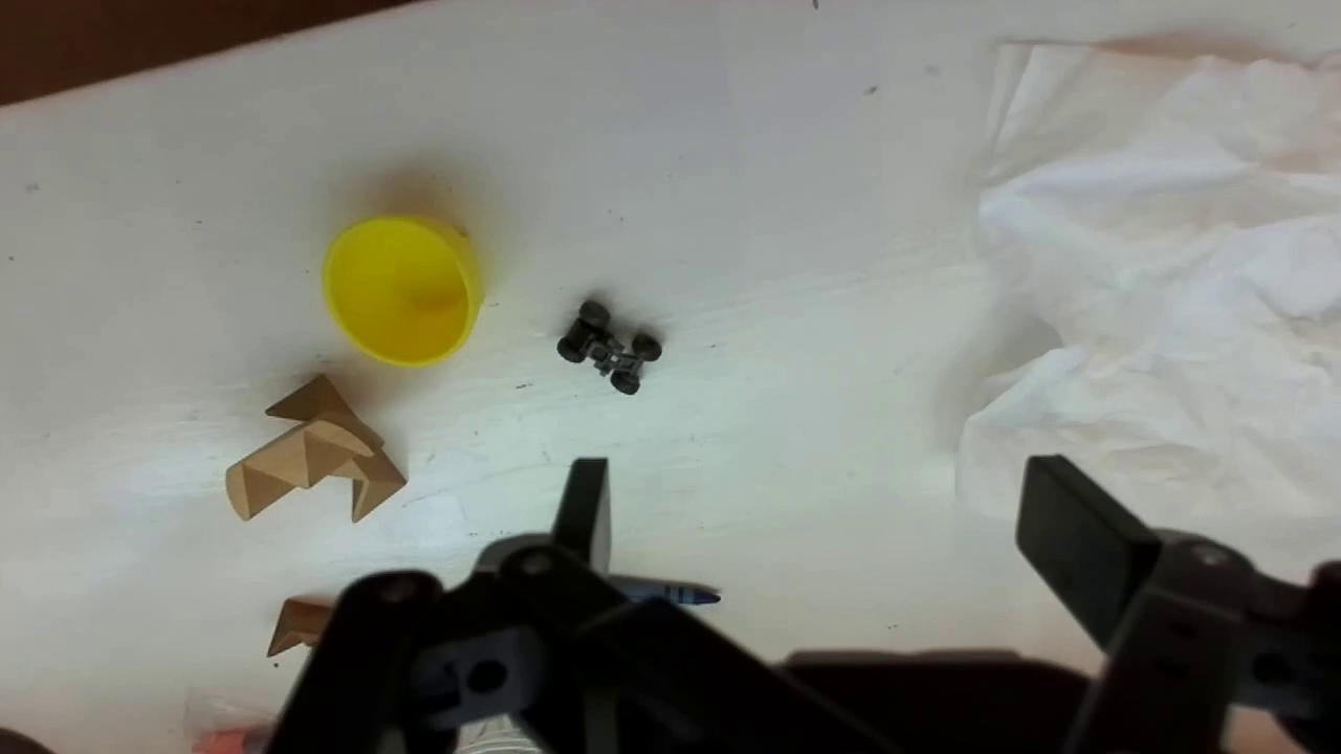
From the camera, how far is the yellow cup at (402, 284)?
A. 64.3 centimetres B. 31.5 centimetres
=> B.
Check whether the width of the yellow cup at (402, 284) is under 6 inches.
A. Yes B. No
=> A.
